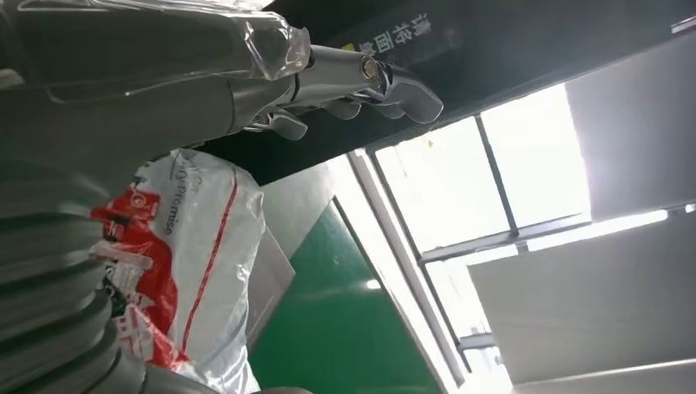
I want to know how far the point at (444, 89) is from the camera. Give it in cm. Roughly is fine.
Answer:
27cm.
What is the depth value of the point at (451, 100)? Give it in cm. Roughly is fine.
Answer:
27cm.
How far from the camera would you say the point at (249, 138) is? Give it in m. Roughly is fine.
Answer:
0.33m.
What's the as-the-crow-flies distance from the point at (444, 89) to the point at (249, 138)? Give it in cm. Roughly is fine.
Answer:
18cm.
